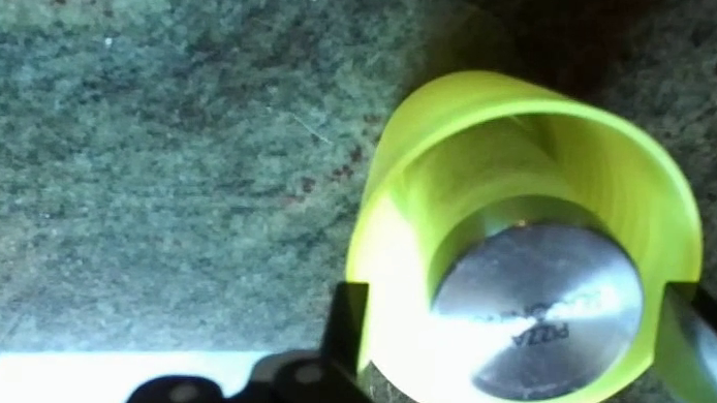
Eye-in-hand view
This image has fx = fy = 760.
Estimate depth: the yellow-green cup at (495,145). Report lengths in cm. 18.7 centimeters
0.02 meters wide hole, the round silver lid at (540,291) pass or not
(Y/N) N
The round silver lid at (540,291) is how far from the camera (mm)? 153 millimeters
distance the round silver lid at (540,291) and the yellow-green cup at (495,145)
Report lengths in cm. 4.8 centimeters
